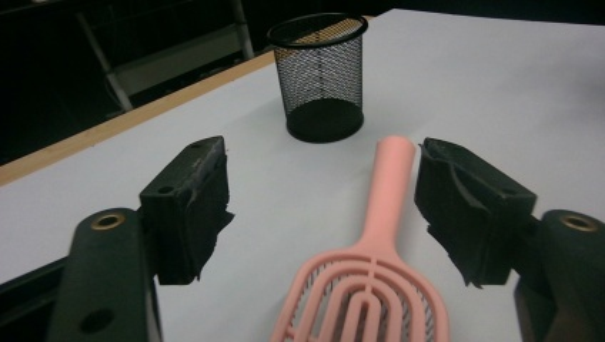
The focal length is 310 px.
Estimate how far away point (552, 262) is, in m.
0.059
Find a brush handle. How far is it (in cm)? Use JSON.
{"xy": [394, 160], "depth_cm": 22.3}
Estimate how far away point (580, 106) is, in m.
0.303
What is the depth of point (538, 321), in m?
0.064
